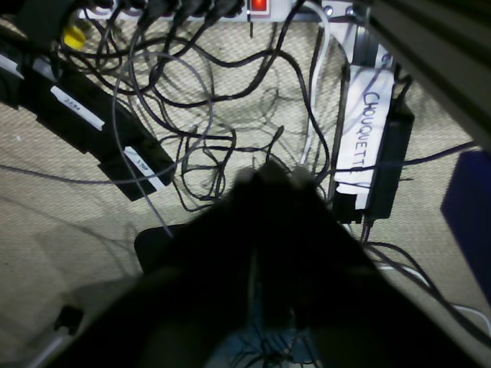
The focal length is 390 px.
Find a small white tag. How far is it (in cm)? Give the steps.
Position in the image: (133, 155)
Endpoints: (126, 146), (162, 189)
Apparent size = sqrt((162 - 126)^2 + (189 - 146)^2) = 56 px
Physical size ≈ 9.4 cm
Depth = focal length * physical size / apparent size = 390 * 9.4 / 56 = 65.5 cm
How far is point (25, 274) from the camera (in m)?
0.90
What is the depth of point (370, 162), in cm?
60.2
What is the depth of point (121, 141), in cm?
62.0
